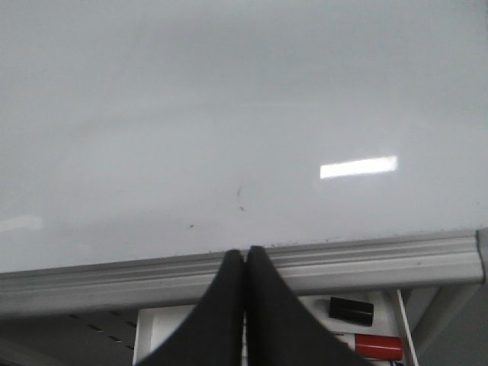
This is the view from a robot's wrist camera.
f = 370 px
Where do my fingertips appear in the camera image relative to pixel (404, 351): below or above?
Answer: In the camera image, the fingertips are above pixel (404, 351).
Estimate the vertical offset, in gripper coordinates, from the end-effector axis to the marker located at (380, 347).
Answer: Move 0.138 meters down.
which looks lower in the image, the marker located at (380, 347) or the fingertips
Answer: In the image, the marker located at (380, 347) appears lower than the fingertips.
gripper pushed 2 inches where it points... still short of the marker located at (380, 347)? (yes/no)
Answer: Yes
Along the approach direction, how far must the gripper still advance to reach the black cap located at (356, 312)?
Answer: It's 0.129 meters.
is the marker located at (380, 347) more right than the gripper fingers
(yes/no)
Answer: Yes
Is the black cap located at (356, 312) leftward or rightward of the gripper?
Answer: Easy: right.
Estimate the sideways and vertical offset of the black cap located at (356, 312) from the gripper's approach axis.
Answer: You'd move 0.084 meters right and 0.125 meters down.
